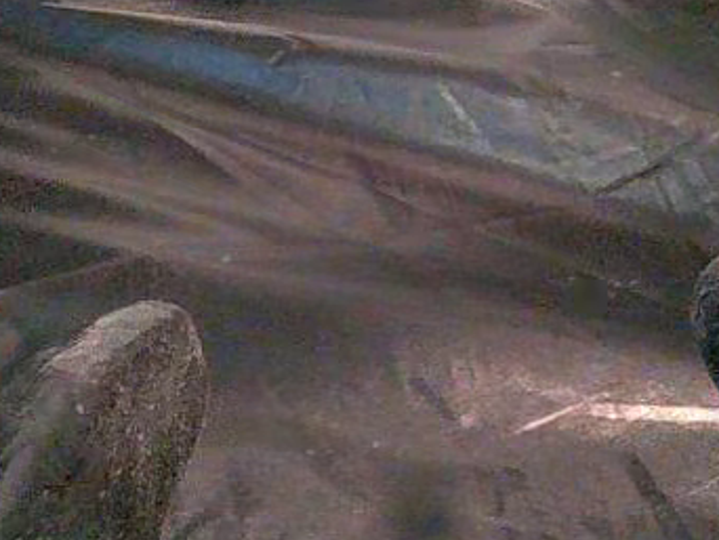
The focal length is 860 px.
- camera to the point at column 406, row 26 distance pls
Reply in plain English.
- In this image, the depth of the point at column 406, row 26 is roughly 38.3 cm.
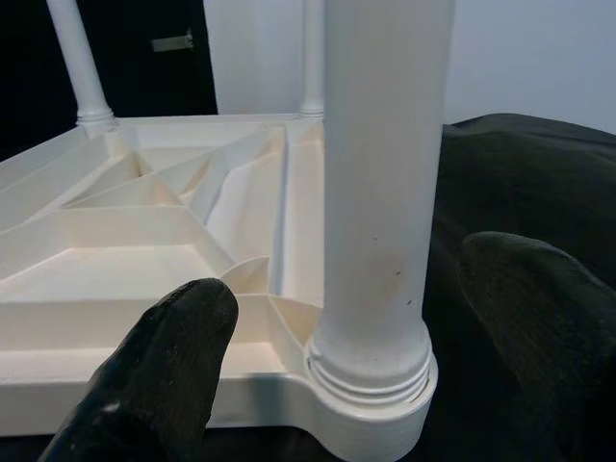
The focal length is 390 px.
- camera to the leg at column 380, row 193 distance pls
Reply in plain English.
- In this image, the depth of the leg at column 380, row 193 is roughly 10.9 cm.
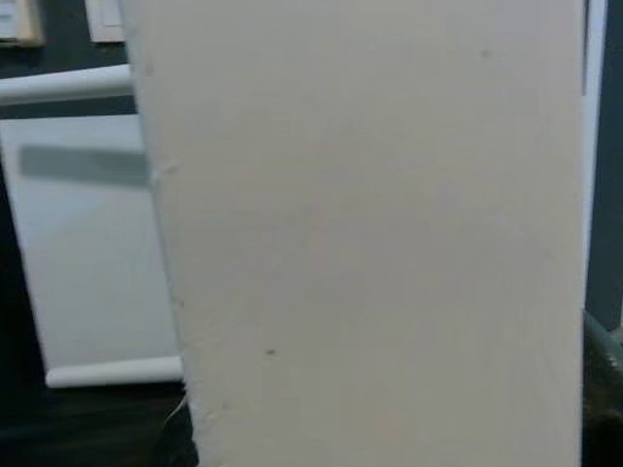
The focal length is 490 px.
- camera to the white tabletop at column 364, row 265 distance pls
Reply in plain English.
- In this image, the depth of the white tabletop at column 364, row 265 is roughly 5.4 cm.
